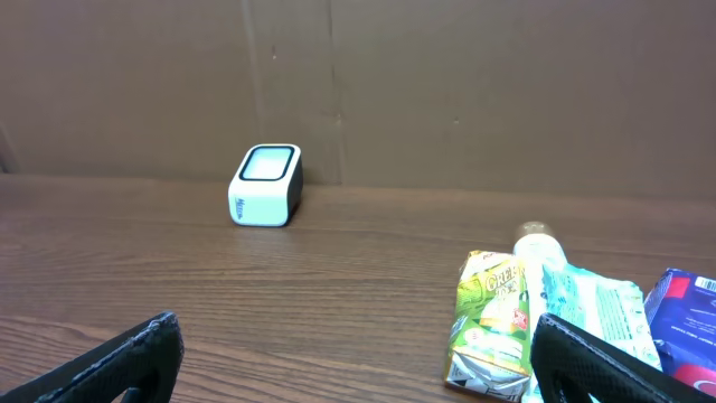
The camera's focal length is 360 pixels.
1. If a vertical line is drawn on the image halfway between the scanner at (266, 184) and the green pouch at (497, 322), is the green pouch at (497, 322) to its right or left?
right
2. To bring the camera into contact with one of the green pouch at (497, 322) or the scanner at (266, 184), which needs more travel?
the scanner
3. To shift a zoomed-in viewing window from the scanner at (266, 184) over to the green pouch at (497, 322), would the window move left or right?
right
